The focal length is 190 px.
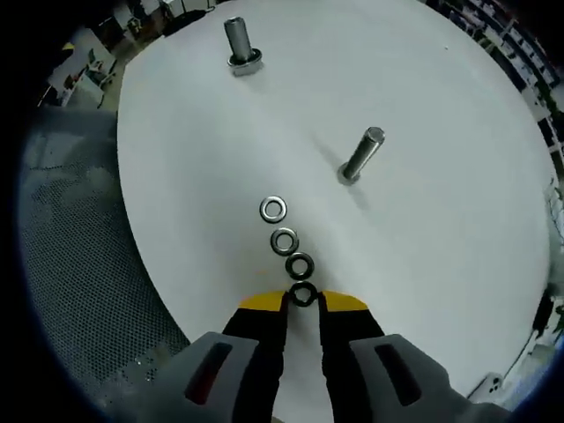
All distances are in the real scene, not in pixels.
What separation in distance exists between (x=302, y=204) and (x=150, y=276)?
151 mm

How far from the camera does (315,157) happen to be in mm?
134

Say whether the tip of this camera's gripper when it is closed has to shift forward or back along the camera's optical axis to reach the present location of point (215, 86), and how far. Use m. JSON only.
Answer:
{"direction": "forward", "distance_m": 0.023}

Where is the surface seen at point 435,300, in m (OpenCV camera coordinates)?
(0.121, 0.079, 0.114)

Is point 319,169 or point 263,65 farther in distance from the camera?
point 263,65

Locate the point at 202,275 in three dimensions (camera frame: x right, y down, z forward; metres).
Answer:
(-0.071, 0.049, 0.123)

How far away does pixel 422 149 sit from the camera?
0.440 feet

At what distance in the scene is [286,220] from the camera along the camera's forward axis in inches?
5.04

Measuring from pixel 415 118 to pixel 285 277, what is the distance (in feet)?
0.606

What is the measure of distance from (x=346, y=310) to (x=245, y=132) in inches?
5.67

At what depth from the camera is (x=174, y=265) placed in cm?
12.5

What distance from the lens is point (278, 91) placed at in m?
0.146

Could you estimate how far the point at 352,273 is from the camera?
0.121 metres

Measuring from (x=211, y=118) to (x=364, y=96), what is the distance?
14.3 centimetres

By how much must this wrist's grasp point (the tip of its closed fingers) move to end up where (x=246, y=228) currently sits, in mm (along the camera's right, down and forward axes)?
(-46, -43, 0)

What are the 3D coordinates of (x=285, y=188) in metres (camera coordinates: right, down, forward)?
(-0.008, -0.016, 0.131)

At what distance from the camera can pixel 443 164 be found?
5.19 inches

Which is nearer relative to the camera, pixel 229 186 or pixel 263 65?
pixel 229 186

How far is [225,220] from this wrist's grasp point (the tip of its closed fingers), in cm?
7.9

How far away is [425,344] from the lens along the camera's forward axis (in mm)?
108

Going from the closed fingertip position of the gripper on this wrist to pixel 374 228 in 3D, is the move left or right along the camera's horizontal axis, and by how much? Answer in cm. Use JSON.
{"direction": "right", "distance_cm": 4.4}

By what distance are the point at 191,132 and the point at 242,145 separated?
0.059 metres

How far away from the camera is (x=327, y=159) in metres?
0.134

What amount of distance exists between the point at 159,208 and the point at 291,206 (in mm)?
116
